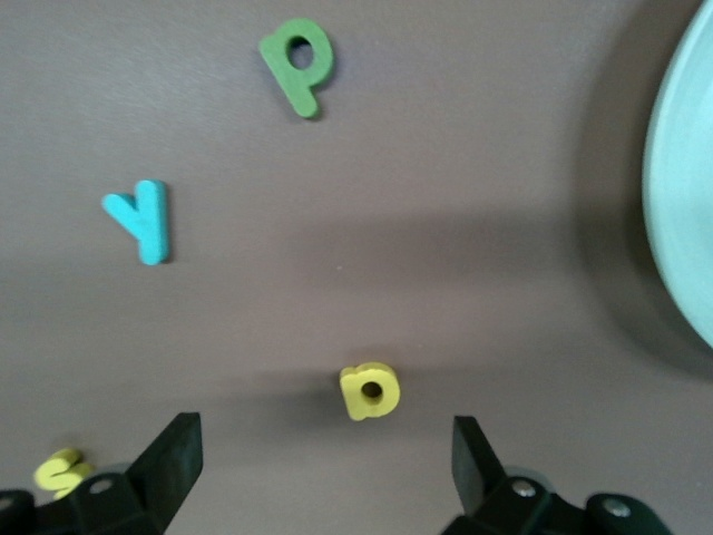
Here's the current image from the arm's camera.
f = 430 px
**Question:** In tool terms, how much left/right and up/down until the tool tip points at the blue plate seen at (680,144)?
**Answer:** The move is 5.2 inches right and 4.2 inches up.

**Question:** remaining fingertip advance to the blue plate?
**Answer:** Around 0.3 inches forward.

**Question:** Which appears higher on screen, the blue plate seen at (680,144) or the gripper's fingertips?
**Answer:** The blue plate seen at (680,144) is higher in the photo.

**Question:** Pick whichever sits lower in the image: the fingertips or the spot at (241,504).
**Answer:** In the image, the spot at (241,504) appears lower than the fingertips.

